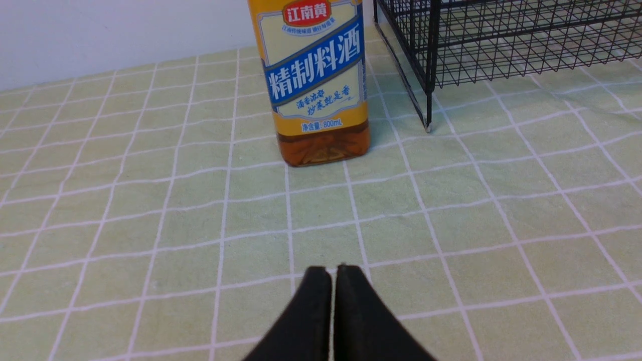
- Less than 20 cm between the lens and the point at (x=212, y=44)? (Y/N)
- N
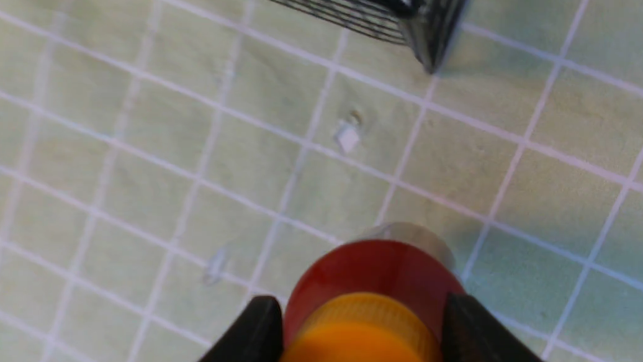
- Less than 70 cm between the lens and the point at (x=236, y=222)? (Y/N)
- Y
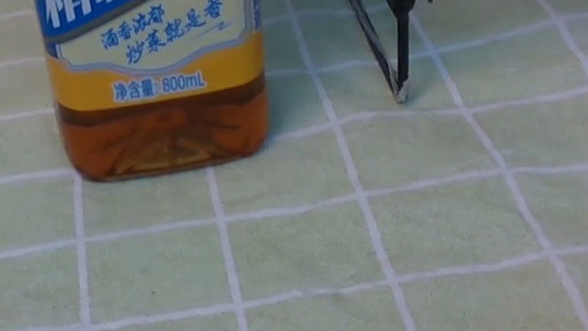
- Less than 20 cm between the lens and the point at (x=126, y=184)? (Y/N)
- N
